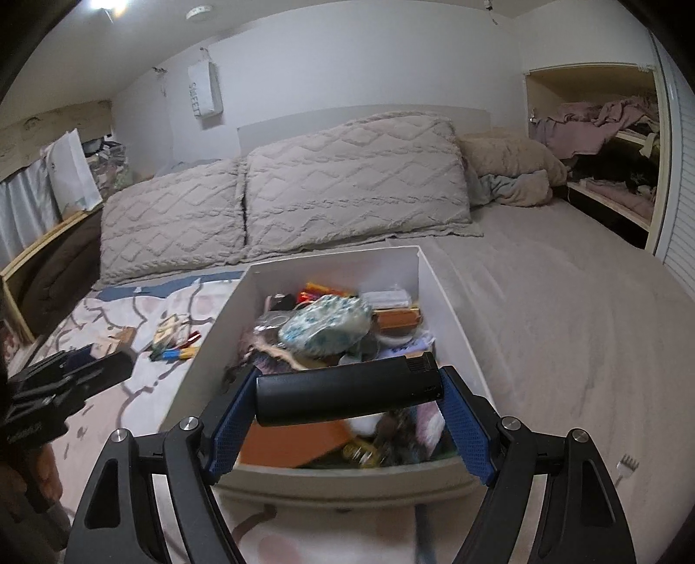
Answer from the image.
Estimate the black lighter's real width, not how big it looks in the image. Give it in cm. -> 2.1cm
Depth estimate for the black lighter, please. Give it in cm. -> 10.1cm
